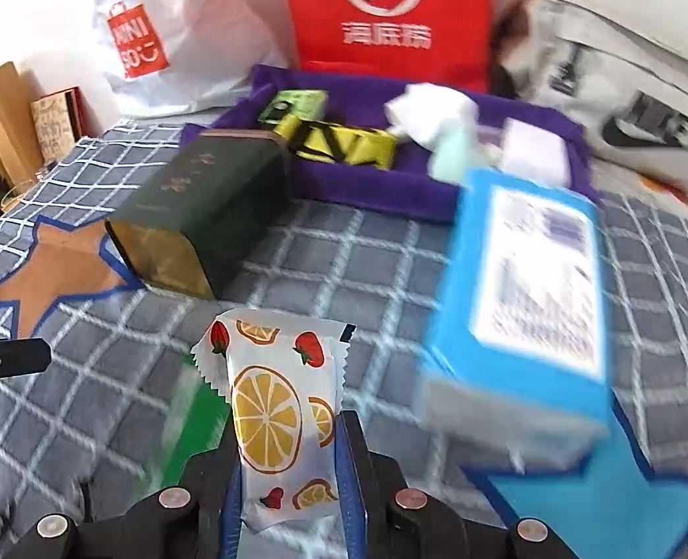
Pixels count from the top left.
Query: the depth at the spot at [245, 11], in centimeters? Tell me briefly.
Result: The depth of the spot at [245, 11] is 39.9 cm.
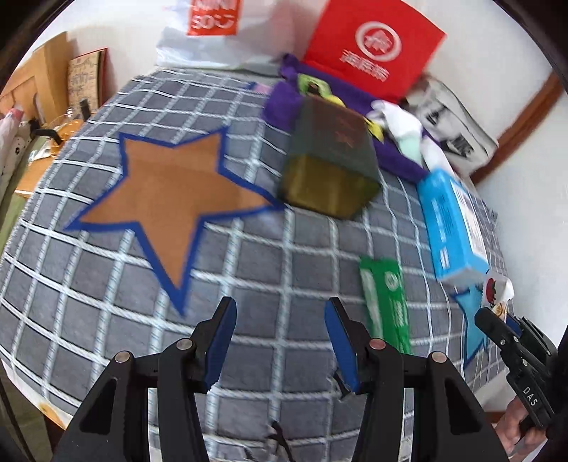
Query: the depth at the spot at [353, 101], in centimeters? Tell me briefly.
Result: The depth of the spot at [353, 101] is 34.3 cm.
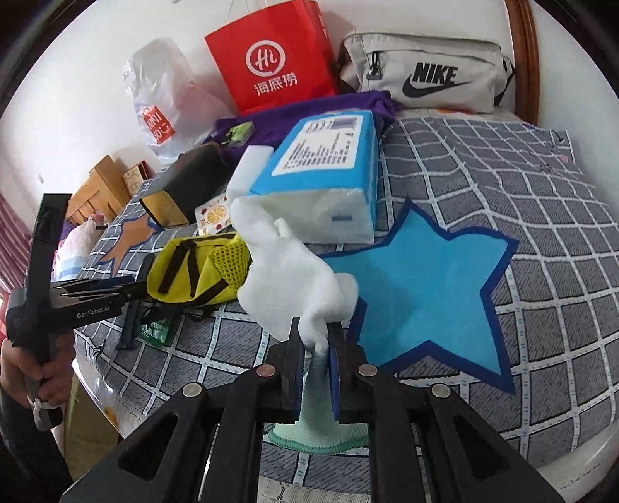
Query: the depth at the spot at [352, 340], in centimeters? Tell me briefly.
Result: The depth of the spot at [352, 340] is 13.7 cm.
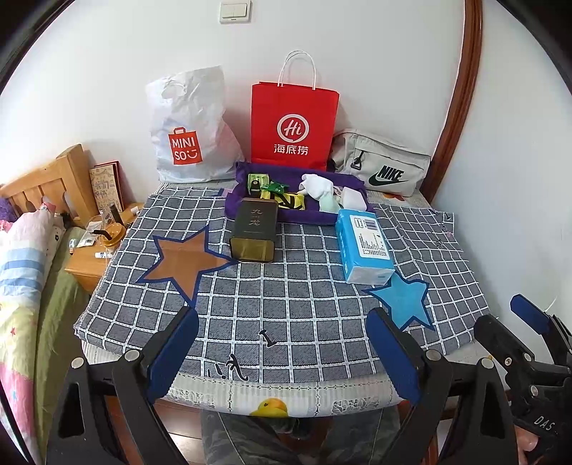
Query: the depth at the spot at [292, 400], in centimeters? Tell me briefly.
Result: The depth of the spot at [292, 400] is 25.5 cm.
